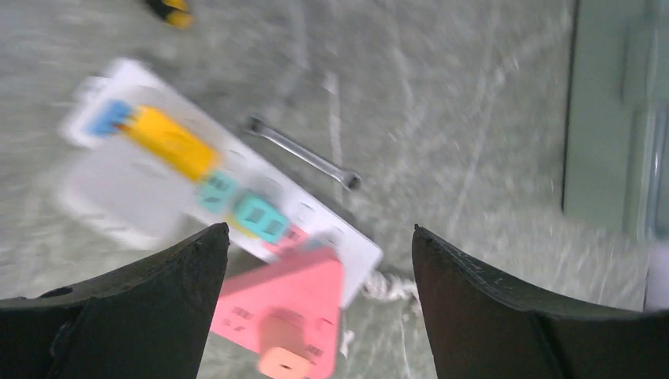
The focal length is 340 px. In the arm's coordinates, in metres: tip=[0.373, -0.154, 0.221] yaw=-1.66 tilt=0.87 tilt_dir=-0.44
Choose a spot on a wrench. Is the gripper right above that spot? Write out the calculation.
Wrench: pixel (256, 128)
Where the gripper would land: (263, 200)
Offset right in the picture ≈ 0.006 m (as if seen from straight overhead; perspective puts the point's pixel left of the landing spot)
Offset up in the picture ≈ 0.063 m
Picture right, in the arm's axes = (cos(yaw), sin(yaw)) = (cos(-1.66), sin(-1.66)) = (-0.089, -0.996)
Picture up, in the arm's axes = (-sin(yaw), cos(yaw)) = (0.996, -0.089)
Move = offset right * picture right + offset up * picture up = 0.006 * (-0.089, -0.996) + 0.063 * (0.996, -0.089) = (0.062, -0.012) m
Target = tip + move = (0.373, -0.154) + (0.062, -0.012) = (0.435, -0.166) m
Distance to move = sqrt(0.062^2 + (-0.012)^2) = 0.063 m
Lined up (within 0.02 m)? 0.063 >= 0.02, so no
